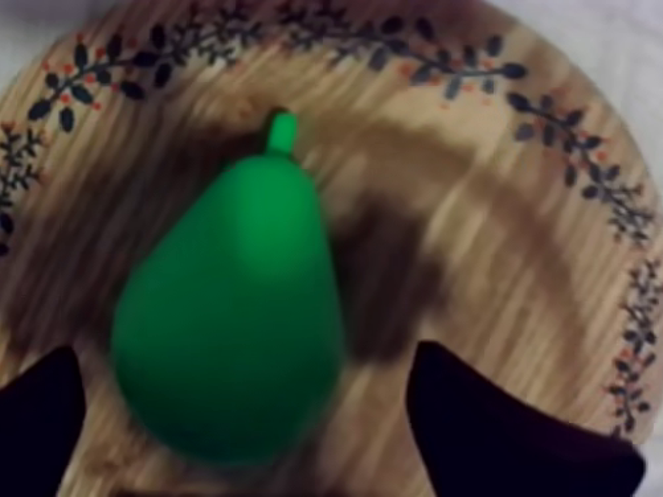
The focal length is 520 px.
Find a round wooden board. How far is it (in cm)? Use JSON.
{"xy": [496, 198], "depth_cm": 15.3}
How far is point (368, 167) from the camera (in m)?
0.153
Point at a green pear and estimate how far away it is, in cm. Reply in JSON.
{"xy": [237, 313], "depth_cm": 11.7}
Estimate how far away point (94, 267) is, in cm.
16.2
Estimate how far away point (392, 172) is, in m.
0.153
